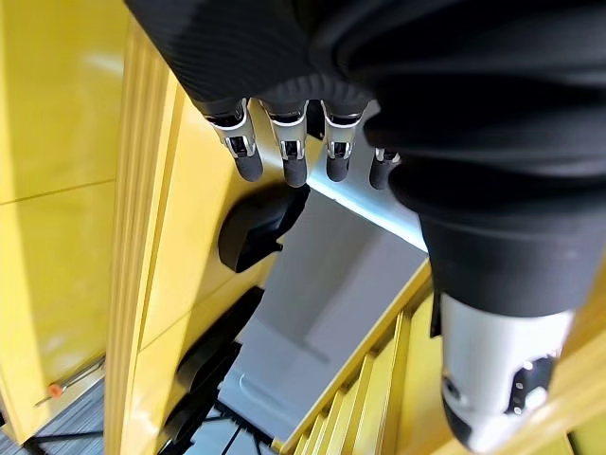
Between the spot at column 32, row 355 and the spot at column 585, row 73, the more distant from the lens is the spot at column 32, row 355.
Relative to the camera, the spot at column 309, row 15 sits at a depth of 54 mm.
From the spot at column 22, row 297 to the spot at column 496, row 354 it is 801 mm.
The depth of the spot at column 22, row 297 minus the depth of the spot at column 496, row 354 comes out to 518 mm.
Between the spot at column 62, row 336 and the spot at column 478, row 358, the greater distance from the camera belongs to the spot at column 62, row 336.
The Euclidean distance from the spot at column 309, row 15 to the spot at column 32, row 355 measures 944 mm.
